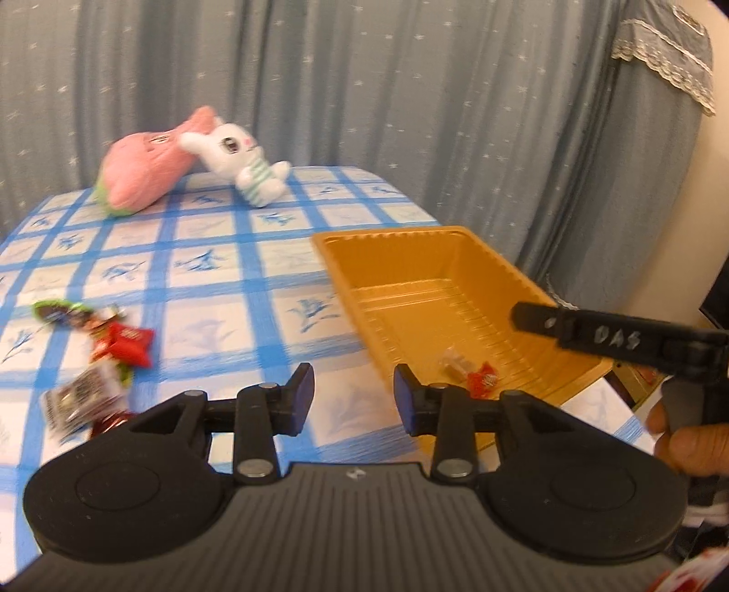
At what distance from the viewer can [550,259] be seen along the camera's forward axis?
1.303m

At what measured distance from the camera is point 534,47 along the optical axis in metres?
0.774

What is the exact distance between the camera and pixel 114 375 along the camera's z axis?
218mm

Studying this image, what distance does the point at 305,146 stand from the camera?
0.730 metres

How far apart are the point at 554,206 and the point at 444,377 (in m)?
1.182

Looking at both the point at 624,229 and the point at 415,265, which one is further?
the point at 624,229

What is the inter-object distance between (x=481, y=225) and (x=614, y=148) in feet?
1.929

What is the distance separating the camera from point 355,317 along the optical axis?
0.261 m

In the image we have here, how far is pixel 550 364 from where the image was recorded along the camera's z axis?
0.978 ft

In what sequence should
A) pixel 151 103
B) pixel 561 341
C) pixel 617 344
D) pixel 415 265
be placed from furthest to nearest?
pixel 151 103, pixel 415 265, pixel 561 341, pixel 617 344

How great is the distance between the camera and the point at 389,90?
763 millimetres

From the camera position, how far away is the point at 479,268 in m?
0.395

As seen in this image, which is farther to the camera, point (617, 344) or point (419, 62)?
point (419, 62)

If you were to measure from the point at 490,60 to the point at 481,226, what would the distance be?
58.2 cm

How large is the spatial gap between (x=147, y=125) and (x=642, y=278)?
1.800 meters

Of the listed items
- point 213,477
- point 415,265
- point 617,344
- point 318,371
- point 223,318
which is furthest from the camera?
point 415,265

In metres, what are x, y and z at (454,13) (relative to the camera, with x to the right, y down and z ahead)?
(0.251, -0.698, 0.628)

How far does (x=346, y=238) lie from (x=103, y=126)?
65.0 cm

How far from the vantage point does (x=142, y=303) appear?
0.319 metres

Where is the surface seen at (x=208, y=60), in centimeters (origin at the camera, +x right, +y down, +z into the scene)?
(-29.2, -45.3, 51.8)

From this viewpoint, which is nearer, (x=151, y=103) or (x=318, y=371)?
(x=318, y=371)

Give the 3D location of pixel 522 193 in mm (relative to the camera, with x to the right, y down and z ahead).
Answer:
(580, -328, 1049)

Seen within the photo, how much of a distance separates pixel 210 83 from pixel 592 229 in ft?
4.064
